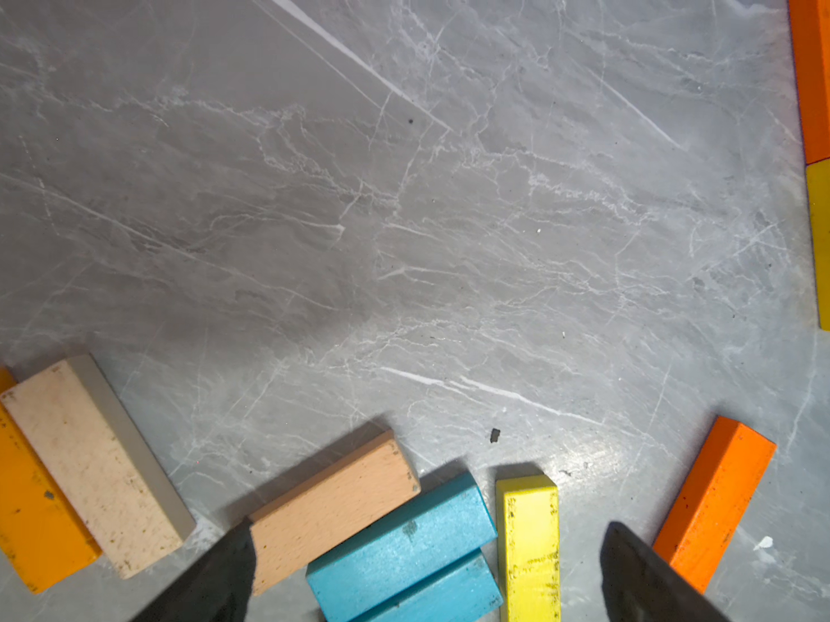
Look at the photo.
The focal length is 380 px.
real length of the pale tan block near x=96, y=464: 8.8 centimeters
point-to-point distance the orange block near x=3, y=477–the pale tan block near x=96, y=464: 3.5 centimeters
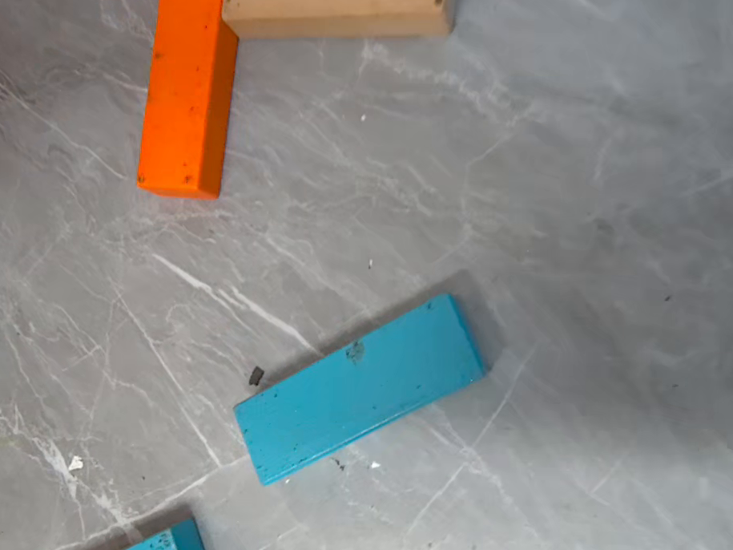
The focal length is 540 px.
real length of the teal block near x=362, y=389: 9.0 centimeters
